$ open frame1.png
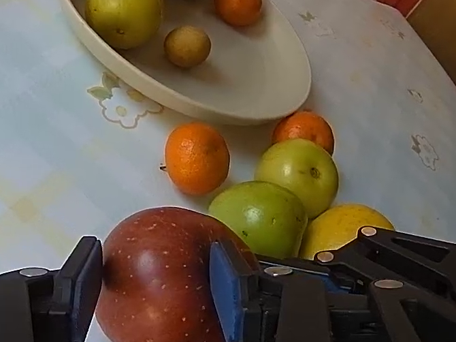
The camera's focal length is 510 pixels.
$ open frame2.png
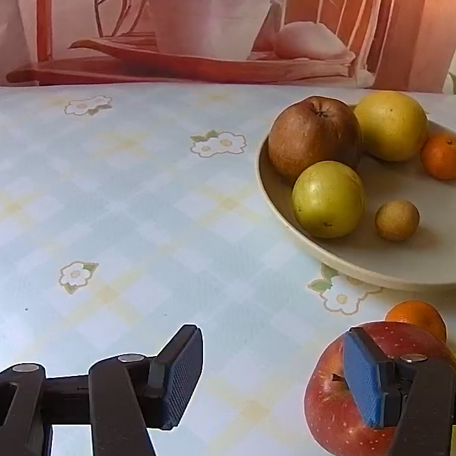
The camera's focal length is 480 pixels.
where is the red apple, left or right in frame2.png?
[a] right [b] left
a
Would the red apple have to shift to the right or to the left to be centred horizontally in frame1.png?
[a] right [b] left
a
